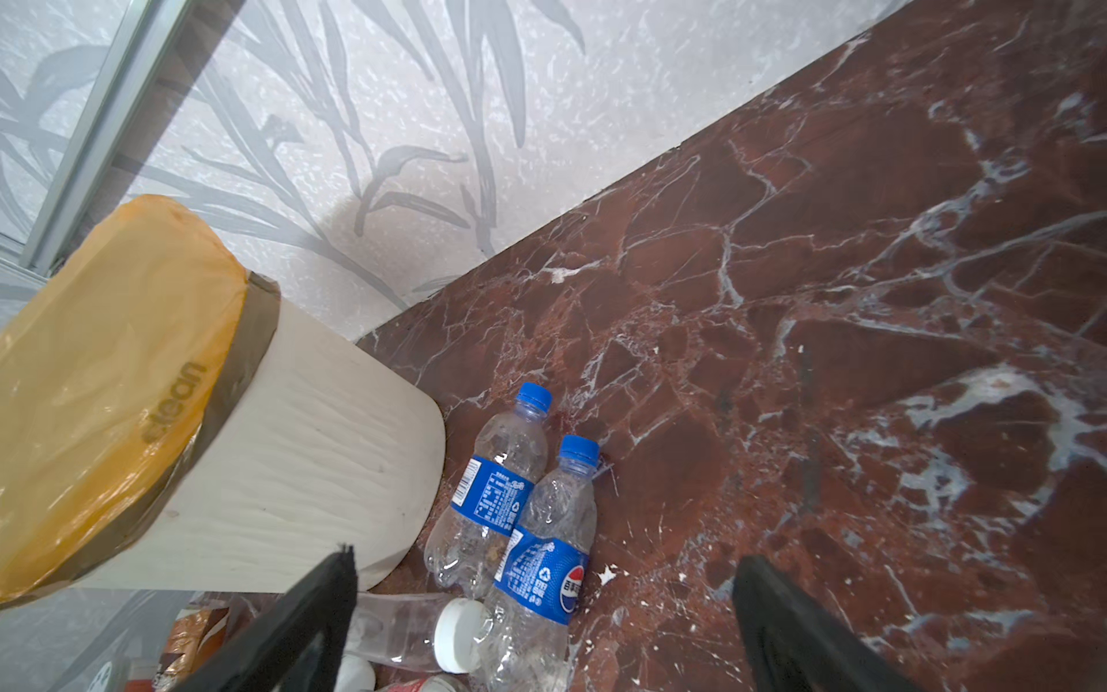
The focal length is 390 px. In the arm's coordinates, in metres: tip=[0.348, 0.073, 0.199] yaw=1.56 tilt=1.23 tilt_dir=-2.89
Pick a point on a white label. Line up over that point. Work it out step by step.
White label: pixel (474, 465)
Spot straight below the gripper: (736, 632)
Error right in the image ≈ -0.150 m
Error up in the image ≈ 0.108 m
Image right, in the arm's axes = (cos(yaw), sin(yaw)) = (cos(1.56), sin(1.56)) = (0.011, 1.000)
Image up, in the arm's axes = (-sin(yaw), cos(yaw)) = (-1.000, 0.011)
Move = error right × image right + error up × image up = -0.150 × (0.011, 1.000) + 0.108 × (-1.000, 0.011) = (-0.110, -0.149) m
New position = tip + move = (0.348, 0.073) + (-0.110, -0.149) = (0.238, -0.076) m
Distance to move = √((-0.110)² + (-0.149)²) = 0.185 m
Lined up before moving (within 0.02 m)? 0.185 ≥ 0.02, so no
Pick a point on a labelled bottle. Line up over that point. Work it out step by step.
Labelled bottle: pixel (467, 541)
Spot straight below the gripper: (736, 632)
Error right in the image ≈ -0.158 m
Error up in the image ≈ 0.057 m
Image right, in the arm's axes = (cos(yaw), sin(yaw)) = (cos(1.56), sin(1.56)) = (0.011, 1.000)
Image up, in the arm's axes = (-sin(yaw), cos(yaw)) = (-1.000, 0.011)
Move = error right × image right + error up × image up = -0.158 × (0.011, 1.000) + 0.057 × (-1.000, 0.011) = (-0.059, -0.157) m
New position = tip + move = (0.348, 0.073) + (-0.059, -0.157) = (0.289, -0.084) m
Distance to move = √((-0.059)² + (-0.157)²) = 0.168 m
Lined up before moving (within 0.02 m)? 0.168 ≥ 0.02, so no
